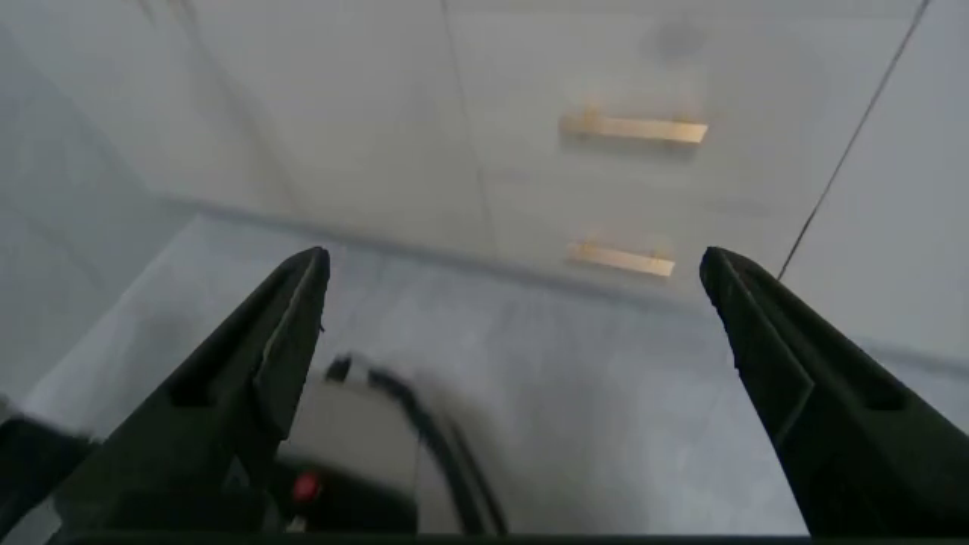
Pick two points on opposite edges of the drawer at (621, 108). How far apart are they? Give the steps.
Physical span ≈ 38.8 cm
Edge pixels: (467, 108), (865, 108)
Span in pixels = 865 − 467 = 398 px
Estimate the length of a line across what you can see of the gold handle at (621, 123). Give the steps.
Physical span ≈ 14.8 cm
Edge pixels: (561, 119), (706, 131)
Span in pixels = √((706 − 561)² + (131 − 119)²) = 145 px
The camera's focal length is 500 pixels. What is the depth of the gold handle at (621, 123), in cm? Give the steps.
Depth = focal length × physical span / span in pixels = 500 × 14.8 / 145 = 51.0 cm
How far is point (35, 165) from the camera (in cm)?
92.3
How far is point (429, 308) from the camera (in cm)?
93.2
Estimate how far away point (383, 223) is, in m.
0.865
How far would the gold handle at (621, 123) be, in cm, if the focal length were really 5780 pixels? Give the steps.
Depth = focal length × physical span / span in pixels = 5780 × 14.8 / 145 = 590.0 cm
